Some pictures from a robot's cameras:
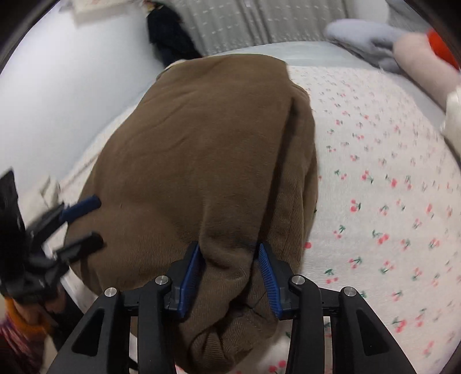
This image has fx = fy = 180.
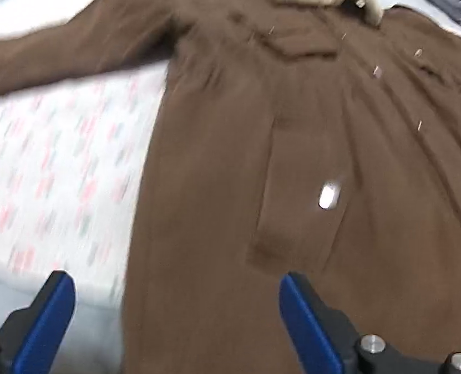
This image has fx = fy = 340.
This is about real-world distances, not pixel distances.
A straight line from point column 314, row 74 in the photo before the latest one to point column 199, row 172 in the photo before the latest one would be 17.0 in long.
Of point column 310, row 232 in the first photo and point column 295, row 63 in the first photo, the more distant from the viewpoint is point column 295, row 63 in the first photo.
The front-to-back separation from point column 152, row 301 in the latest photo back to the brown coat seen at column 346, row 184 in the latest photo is 2.6 in.
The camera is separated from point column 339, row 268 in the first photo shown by 4.1 in.
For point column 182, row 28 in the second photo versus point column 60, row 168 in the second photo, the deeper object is point column 182, row 28 in the second photo.
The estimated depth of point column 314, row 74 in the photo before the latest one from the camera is 12.8 in.
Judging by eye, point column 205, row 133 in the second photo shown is 11.8 in from the camera.
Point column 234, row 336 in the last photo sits 7.7 in from the camera.
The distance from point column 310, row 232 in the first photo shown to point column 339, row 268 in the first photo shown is 1.5 in.
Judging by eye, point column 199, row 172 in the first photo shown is 4.4 in from the camera.
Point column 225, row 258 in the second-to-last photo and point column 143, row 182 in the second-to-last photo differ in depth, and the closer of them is point column 225, row 258 in the second-to-last photo.
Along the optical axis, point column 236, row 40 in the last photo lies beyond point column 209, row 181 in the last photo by 5.6 in.
